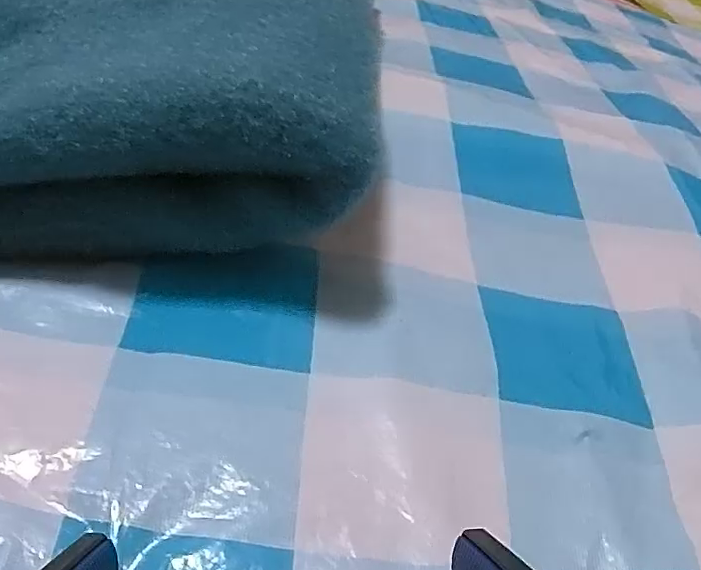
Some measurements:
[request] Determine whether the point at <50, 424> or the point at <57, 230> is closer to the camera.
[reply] point at <50, 424>
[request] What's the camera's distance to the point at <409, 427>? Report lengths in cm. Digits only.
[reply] 19.7
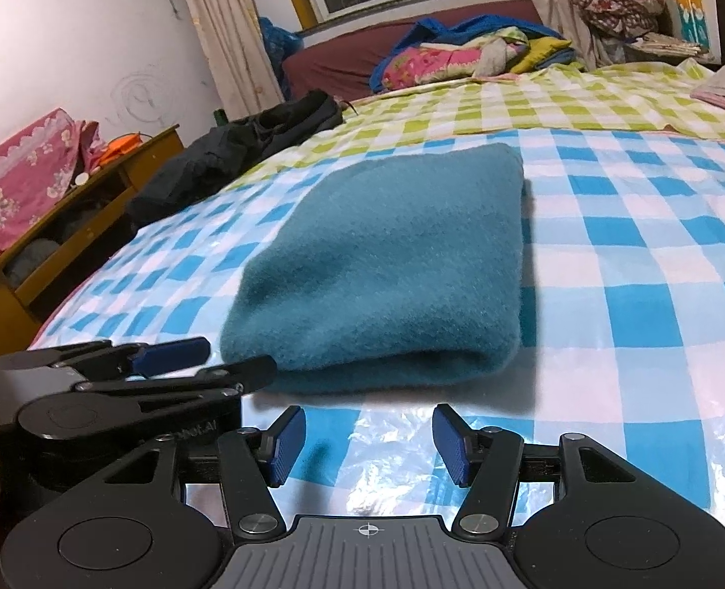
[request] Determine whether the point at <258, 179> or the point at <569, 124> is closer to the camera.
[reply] point at <569, 124>
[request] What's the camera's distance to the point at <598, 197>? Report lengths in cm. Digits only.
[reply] 33.9
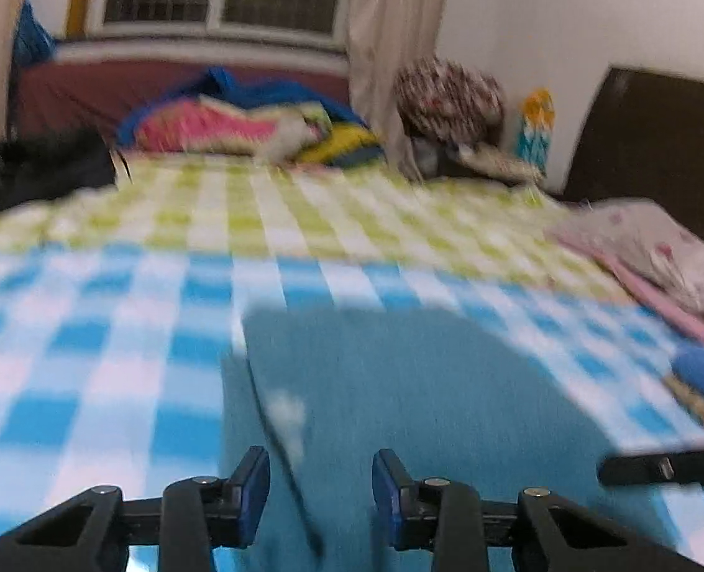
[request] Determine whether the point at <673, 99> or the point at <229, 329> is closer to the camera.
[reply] point at <229, 329>
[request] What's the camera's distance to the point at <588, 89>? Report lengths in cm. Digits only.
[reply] 155.6
